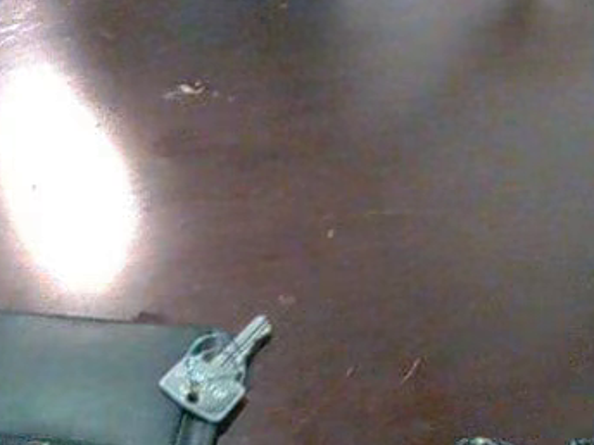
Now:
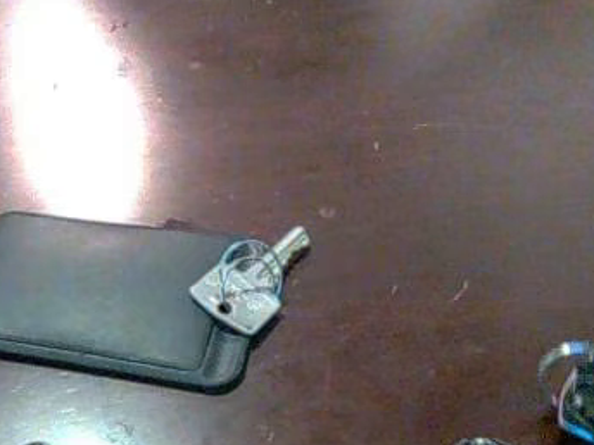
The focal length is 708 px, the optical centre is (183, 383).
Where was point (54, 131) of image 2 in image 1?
[34, 231]
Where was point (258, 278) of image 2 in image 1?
[222, 367]
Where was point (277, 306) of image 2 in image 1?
[241, 392]
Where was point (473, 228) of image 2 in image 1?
[422, 309]
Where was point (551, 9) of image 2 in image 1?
[488, 97]
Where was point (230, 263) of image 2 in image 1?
[196, 354]
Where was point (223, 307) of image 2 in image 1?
[191, 396]
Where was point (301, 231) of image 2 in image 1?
[262, 320]
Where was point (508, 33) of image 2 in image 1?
[450, 121]
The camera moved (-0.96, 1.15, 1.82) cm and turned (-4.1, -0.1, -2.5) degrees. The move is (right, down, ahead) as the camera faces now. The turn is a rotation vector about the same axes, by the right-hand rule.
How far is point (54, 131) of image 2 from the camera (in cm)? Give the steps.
In image 1: (34, 231)
Lens distortion: small
Corrected for the turn = (34, 231) rotated by (4.1, 0.1, 2.5) degrees = (41, 171)
Parallax in y = 171 - 131 = 40 px
Pixels from centre = 171 - 383 = -212 px
Depth = (focal length * move down - pixels from centre * move ahead) / parallax = (708 * 1.15 - (-212) * 1.82) / 40 = (814.2 - (-385.84)) / 40 = 1200.04 / 40 = 30.0 cm
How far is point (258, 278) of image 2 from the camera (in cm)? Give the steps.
In image 1: (222, 367)
Lens distortion: small
Corrected for the turn = (222, 367) rotated by (4.1, 0.1, 2.5) degrees = (225, 318)
Parallax in y = 318 - 278 = 40 px
Pixels from centre = 318 - 383 = -65 px
Depth = (focal length * move down - pixels from centre * move ahead) / parallax = (708 * 1.15 - (-65) * 1.82) / 40 = (814.2 - (-118.3)) / 40 = 932.5 / 40 = 23.3 cm
